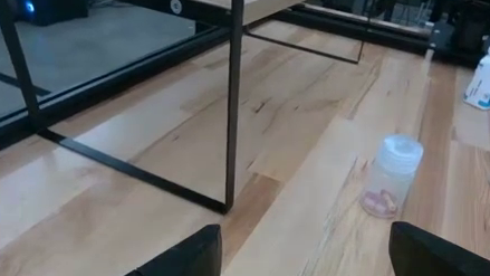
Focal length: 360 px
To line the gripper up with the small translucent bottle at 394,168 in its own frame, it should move 0.080 metres to the right and 0.030 metres down.
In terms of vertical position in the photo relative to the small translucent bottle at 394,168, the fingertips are further down.
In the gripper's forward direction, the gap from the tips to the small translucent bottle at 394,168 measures 0.158 metres.
